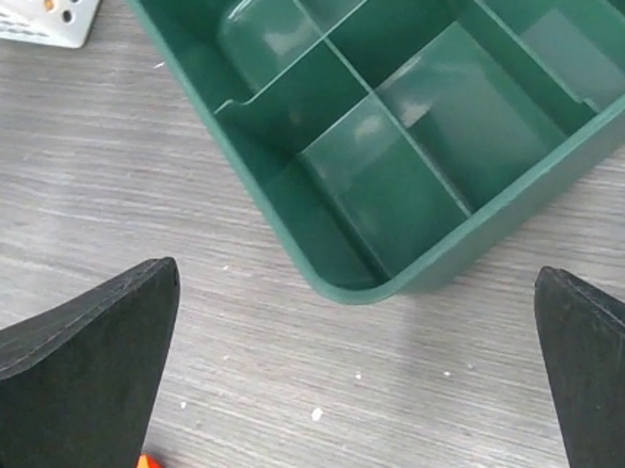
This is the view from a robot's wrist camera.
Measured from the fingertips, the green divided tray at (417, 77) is 0.21 m away.
